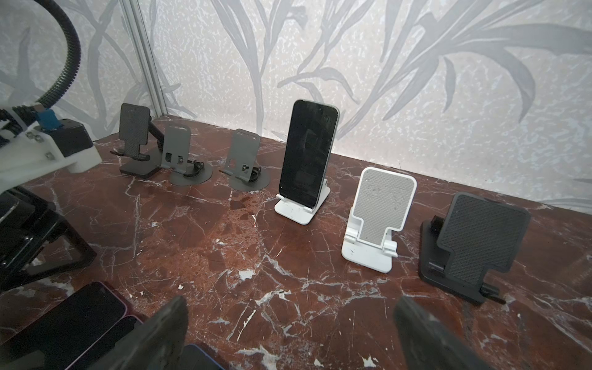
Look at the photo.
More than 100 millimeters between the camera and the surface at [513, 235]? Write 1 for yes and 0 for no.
1
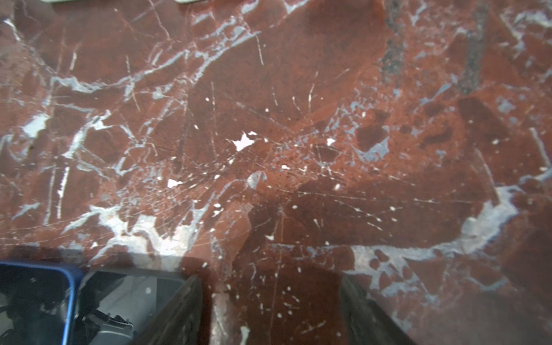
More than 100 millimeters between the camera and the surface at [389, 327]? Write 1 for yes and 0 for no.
0
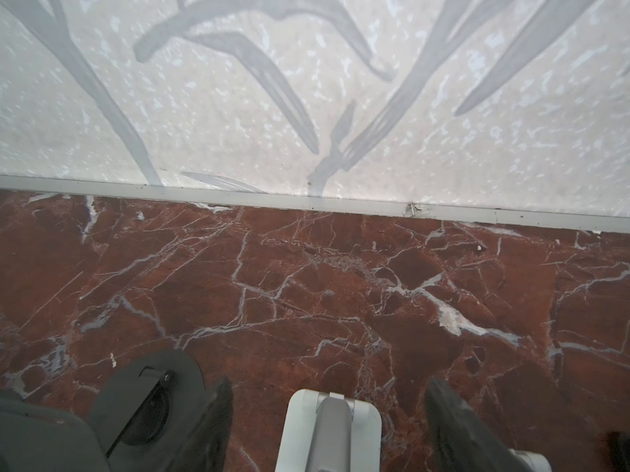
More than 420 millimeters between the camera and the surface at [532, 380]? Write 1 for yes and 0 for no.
0
